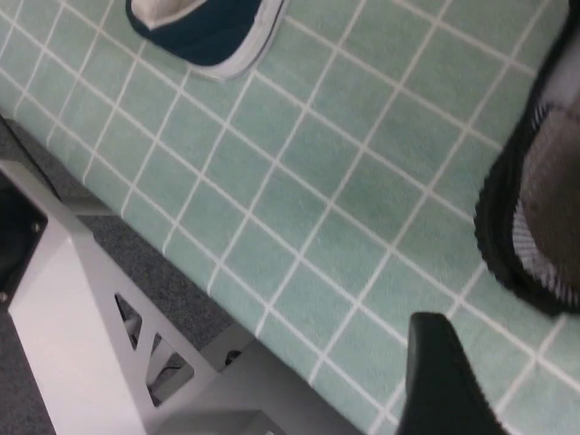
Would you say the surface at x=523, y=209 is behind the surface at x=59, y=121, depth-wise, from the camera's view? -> no
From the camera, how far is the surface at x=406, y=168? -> 13 inches
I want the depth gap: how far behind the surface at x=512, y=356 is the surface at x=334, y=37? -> 2 inches
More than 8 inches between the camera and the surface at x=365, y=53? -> yes
